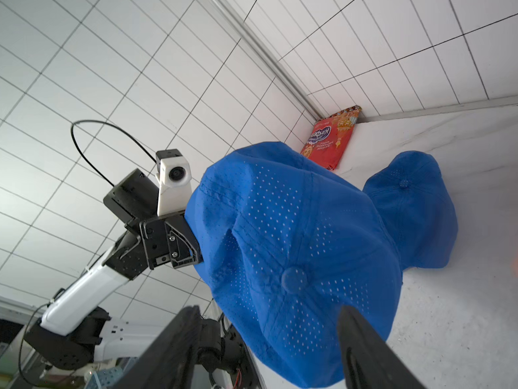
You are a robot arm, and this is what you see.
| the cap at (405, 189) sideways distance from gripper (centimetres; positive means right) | 24.0 |
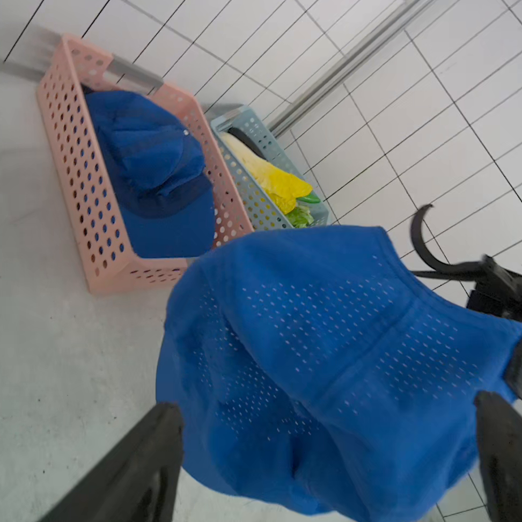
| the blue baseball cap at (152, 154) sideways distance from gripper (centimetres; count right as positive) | -20.5 |
